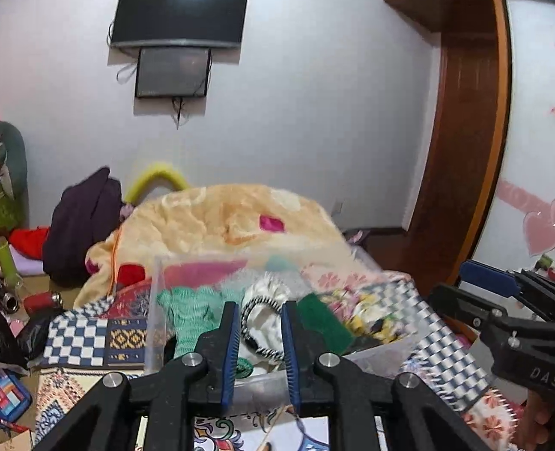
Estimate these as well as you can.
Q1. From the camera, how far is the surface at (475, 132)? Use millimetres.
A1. about 1535 millimetres

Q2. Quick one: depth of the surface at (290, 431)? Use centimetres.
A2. about 17.9 centimetres

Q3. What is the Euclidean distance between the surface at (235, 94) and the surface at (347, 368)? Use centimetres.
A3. about 158.2 centimetres

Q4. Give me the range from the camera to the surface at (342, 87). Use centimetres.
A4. about 161.1 centimetres

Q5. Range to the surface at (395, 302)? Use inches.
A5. about 10.3 inches

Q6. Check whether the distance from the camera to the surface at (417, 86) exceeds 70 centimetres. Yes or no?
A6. yes

